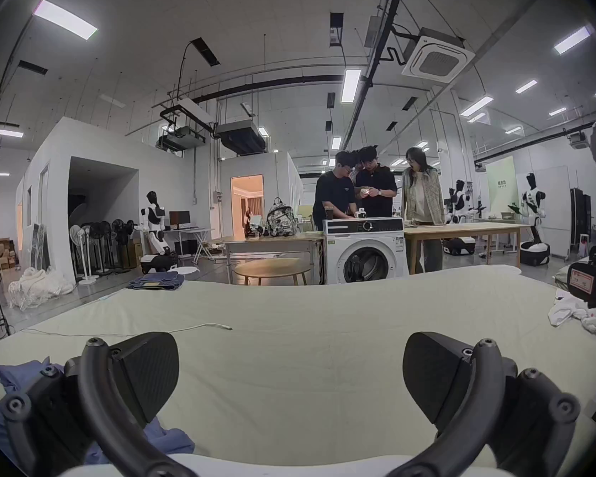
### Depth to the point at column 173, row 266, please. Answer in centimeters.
It's roughly 323 cm from the lens.

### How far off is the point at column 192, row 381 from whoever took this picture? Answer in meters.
Looks like 0.30 m.

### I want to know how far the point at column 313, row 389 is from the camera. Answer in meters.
0.31 m, roughly.

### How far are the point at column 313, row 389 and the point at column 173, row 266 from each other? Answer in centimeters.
~373 cm

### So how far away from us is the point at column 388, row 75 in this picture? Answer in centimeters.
452 cm from the camera.

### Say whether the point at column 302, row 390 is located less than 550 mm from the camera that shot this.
yes

